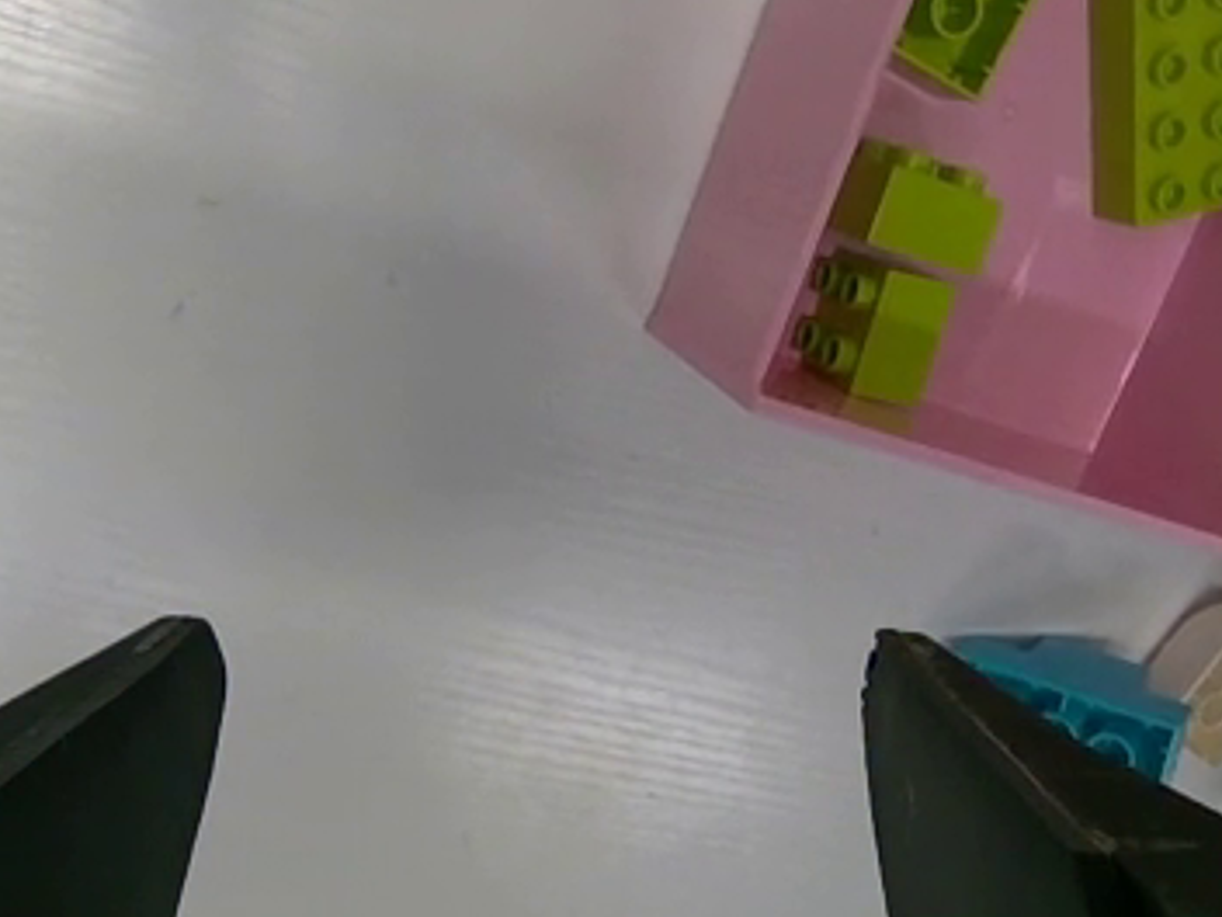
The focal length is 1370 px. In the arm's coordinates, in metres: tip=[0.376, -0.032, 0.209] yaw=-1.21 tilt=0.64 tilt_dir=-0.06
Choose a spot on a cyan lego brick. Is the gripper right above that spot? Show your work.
Cyan lego brick: pixel (1102, 696)
Going straight down, the gripper lands at: (325, 334)
Error right in the image ≈ 0.204 m
Error up in the image ≈ -0.105 m
Image right, in the arm's axes = (cos(yaw), sin(yaw)) = (cos(-1.21), sin(-1.21)) = (0.353, -0.936)
Image up, in the arm's axes = (-sin(yaw), cos(yaw)) = (0.936, 0.353)
Move = error right * image right + error up * image up = 0.204 * (0.353, -0.936) + (-0.105) * (0.936, 0.353) = (-0.026, -0.228) m
Goal = tip + move = (0.376, -0.032) + (-0.026, -0.228) = (0.350, -0.260) m
Length of the move = sqrt((-0.026)^2 + (-0.228)^2) = 0.229 m
Lined up (within 0.02 m)? 0.229 >= 0.02, so no
